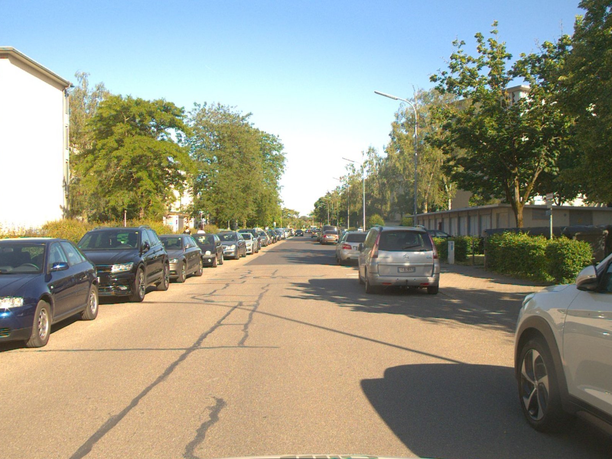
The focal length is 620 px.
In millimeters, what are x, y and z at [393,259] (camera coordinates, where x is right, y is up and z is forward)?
(2063, -674, 14711)

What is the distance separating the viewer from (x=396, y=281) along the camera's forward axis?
14641 mm

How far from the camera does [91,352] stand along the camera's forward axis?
306 inches

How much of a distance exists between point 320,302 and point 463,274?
8.53 m

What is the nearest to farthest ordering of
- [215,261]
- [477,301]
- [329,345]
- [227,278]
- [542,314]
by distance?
1. [542,314]
2. [329,345]
3. [477,301]
4. [227,278]
5. [215,261]

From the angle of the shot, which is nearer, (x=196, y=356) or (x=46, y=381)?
(x=46, y=381)

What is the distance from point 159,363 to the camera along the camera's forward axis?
6.99m

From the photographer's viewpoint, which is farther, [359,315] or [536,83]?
[536,83]

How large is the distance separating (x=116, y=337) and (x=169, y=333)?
0.76 metres

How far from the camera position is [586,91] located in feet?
61.6

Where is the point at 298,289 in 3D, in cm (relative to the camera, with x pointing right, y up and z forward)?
(-20, -147, 1572)

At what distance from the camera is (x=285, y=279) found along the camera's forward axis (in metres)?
19.0

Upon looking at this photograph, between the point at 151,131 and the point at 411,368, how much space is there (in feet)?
133

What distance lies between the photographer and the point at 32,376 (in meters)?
6.56

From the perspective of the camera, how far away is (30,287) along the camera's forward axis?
8.06m

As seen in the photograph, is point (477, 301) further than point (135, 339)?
Yes

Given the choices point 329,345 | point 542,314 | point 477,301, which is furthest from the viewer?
point 477,301

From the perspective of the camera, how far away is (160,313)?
1130 centimetres

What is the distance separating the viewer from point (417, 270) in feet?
48.4

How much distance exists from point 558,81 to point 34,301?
651 inches

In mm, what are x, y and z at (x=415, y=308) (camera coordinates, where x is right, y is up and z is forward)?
(2162, -1477, 12194)

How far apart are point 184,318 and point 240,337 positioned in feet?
8.33

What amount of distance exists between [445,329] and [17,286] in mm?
6162
